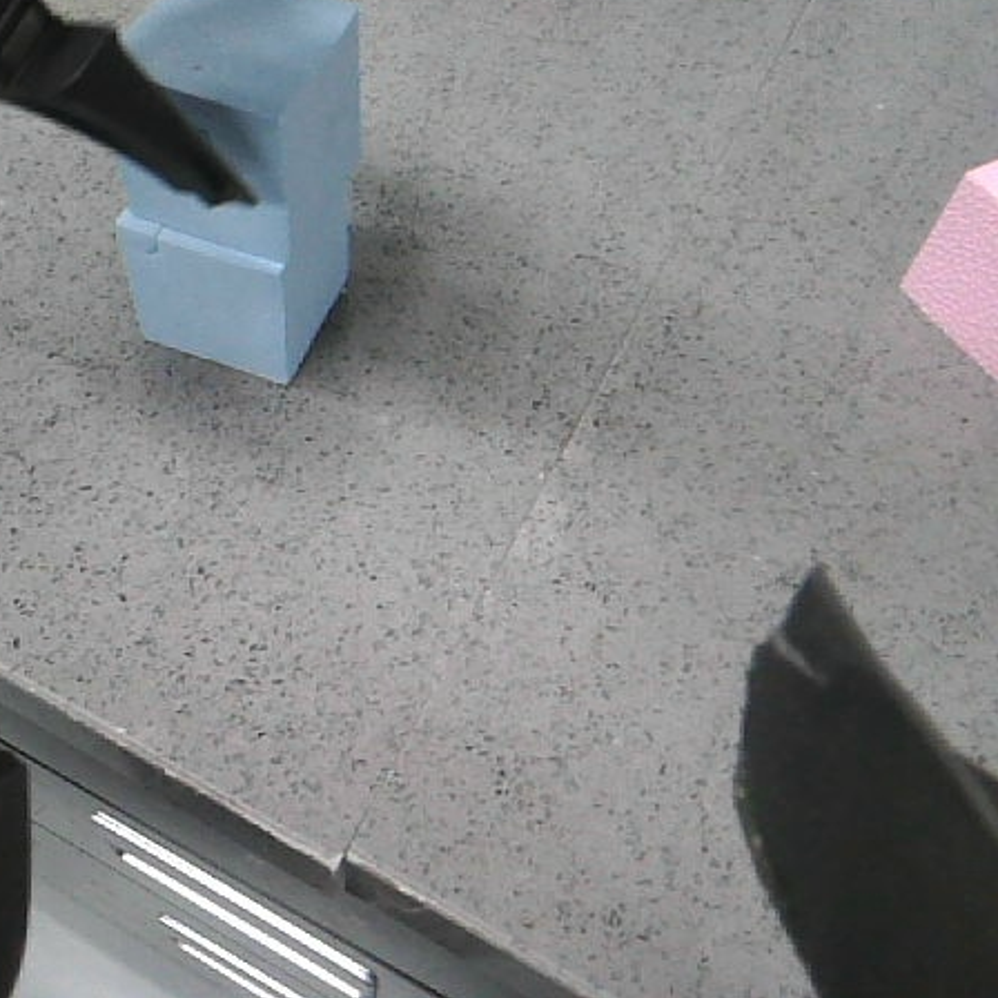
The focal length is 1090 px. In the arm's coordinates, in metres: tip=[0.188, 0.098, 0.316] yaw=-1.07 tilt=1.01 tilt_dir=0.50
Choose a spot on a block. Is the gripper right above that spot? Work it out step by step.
Block: at (990, 275)
Spot straight below the gripper: below the image
Gap right in the image ≈ 0.220 m
Gap up in the image ≈ 0.235 m
Image right, in the arm's axes = (cos(yaw), sin(yaw)) = (cos(-1.07), sin(-1.07)) = (0.480, -0.877)
Image up, in the arm's axes = (-sin(yaw), cos(yaw)) = (0.877, 0.480)
Move = gap right · image right + gap up · image up = 0.220 · (0.480, -0.877) + 0.235 · (0.877, 0.480) = (0.312, -0.080) m
New position = tip + move = (0.188, 0.098) + (0.312, -0.080) = (0.500, 0.018) m
Distance to move = √(0.312² + (-0.080)²) = 0.322 m
Lined up (within 0.02 m)? 0.322 ≥ 0.02, so no
